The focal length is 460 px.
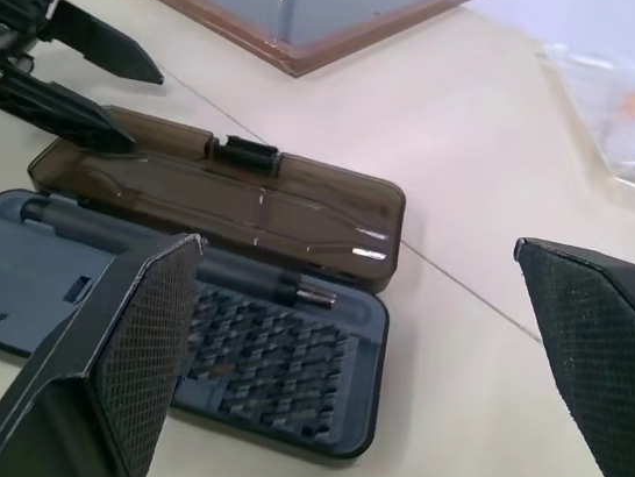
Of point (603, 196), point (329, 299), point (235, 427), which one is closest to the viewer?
point (235, 427)

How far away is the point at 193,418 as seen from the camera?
176 mm

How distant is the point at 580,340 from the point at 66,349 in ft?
0.269

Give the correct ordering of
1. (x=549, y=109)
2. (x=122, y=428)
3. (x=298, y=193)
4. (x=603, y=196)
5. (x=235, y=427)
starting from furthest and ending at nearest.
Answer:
(x=549, y=109), (x=603, y=196), (x=298, y=193), (x=235, y=427), (x=122, y=428)

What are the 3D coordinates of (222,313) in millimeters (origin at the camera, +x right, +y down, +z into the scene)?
(-40, 32, 194)

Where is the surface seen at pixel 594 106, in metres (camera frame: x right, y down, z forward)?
(0.227, -0.109, 0.381)

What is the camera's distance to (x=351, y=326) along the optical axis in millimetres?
208

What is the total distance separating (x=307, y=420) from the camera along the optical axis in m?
0.174

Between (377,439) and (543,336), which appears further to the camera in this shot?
(377,439)

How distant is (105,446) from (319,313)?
14.8cm

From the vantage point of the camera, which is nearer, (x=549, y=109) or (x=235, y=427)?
(x=235, y=427)

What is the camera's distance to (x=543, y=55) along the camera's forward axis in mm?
477

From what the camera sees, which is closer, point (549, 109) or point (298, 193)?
point (298, 193)

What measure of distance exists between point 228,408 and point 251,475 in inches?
0.97

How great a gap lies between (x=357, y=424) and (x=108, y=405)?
5.37 inches

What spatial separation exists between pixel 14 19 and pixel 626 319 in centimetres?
29.1

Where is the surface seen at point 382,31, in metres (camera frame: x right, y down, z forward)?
(0.065, -0.209, 0.459)

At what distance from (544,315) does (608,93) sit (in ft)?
1.301

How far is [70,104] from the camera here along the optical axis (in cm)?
23.7

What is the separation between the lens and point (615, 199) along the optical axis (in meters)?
0.328

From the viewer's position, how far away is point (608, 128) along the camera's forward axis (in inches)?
14.25

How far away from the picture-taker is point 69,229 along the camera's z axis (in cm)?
21.0

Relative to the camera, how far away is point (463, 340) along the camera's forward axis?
0.223m
